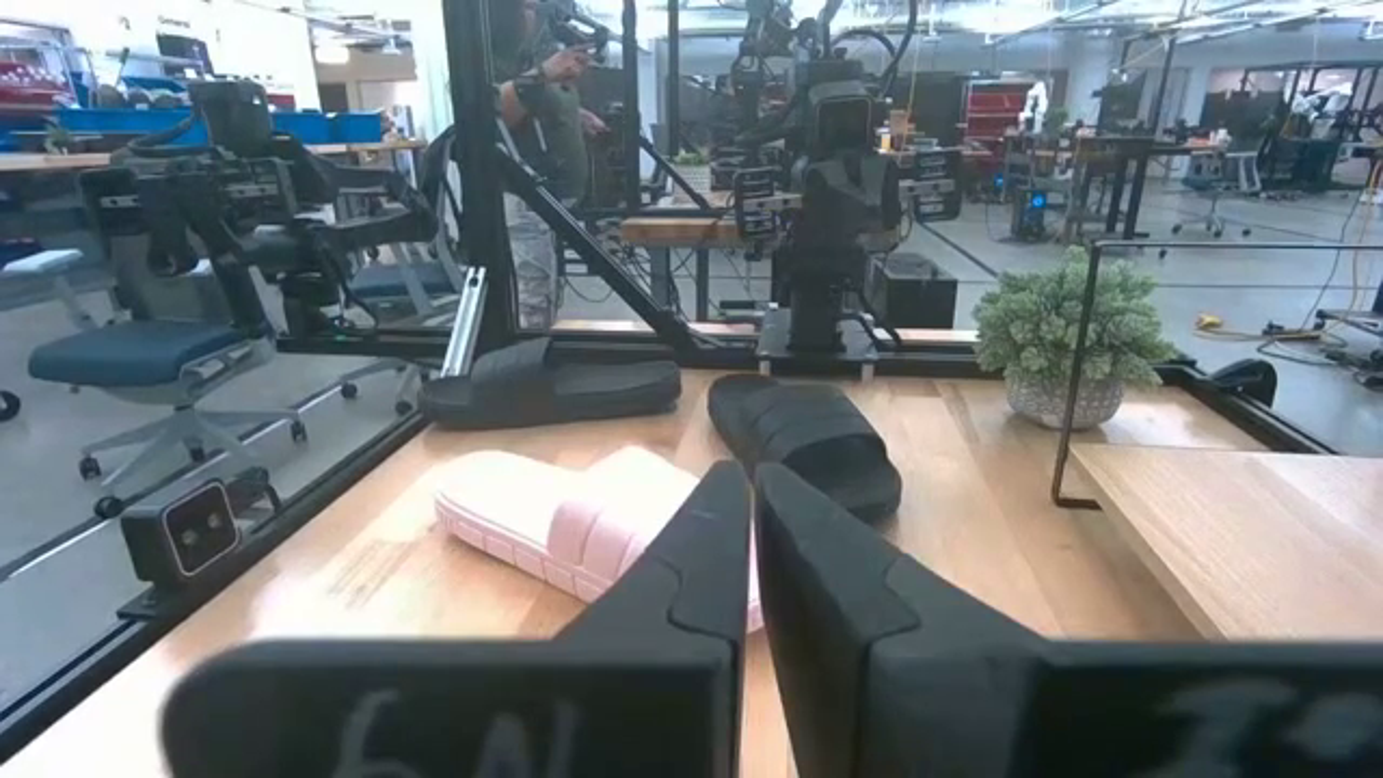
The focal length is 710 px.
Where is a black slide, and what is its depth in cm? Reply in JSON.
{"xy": [521, 390], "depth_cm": 60.7}
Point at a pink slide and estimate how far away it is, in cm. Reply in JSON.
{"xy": [569, 521], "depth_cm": 37.6}
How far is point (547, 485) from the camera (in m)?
0.467
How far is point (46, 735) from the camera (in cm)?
31.1
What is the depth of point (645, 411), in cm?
64.2
